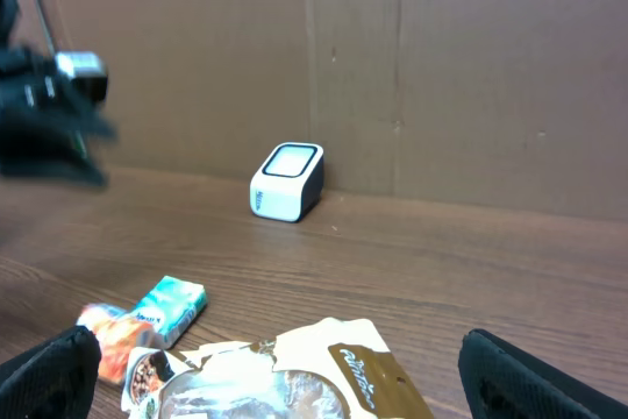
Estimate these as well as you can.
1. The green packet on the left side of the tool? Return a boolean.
true
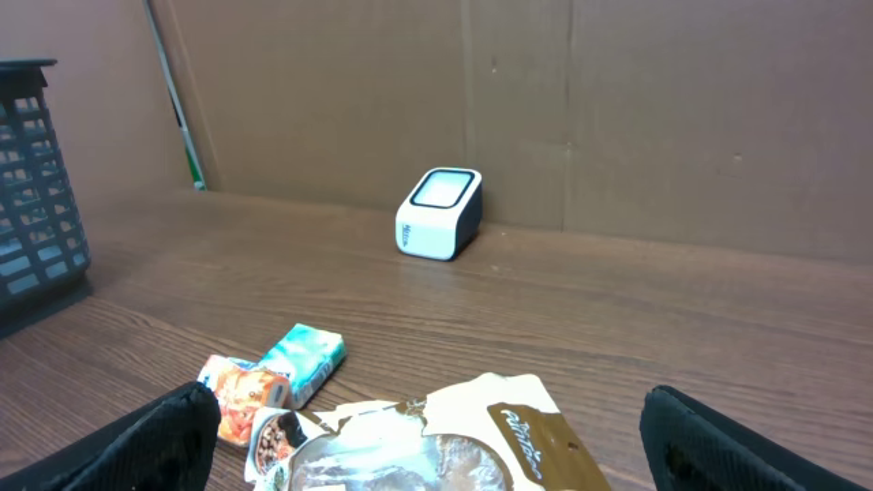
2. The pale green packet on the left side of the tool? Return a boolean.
true
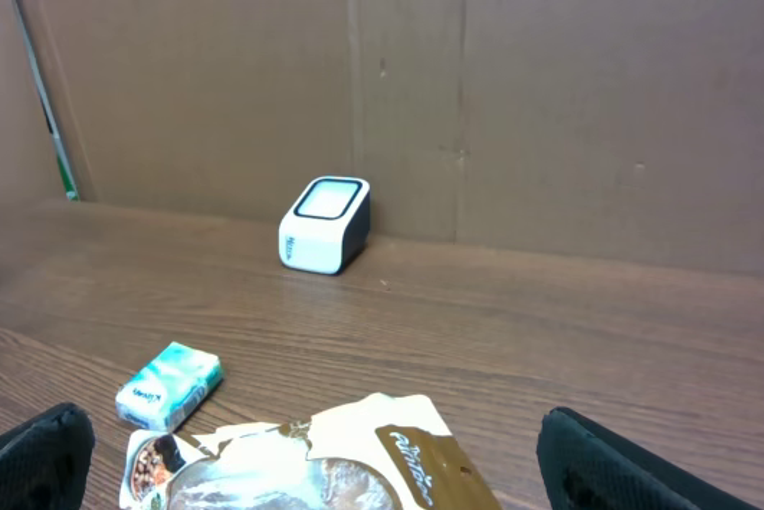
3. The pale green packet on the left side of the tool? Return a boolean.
true
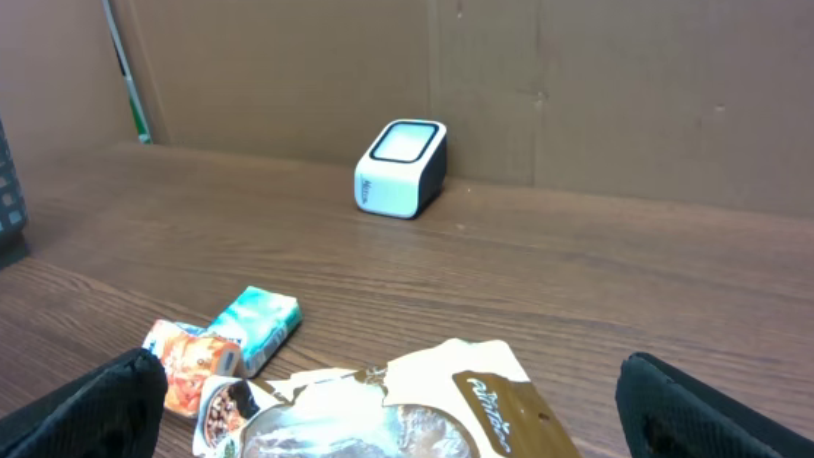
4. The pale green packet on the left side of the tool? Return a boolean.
true
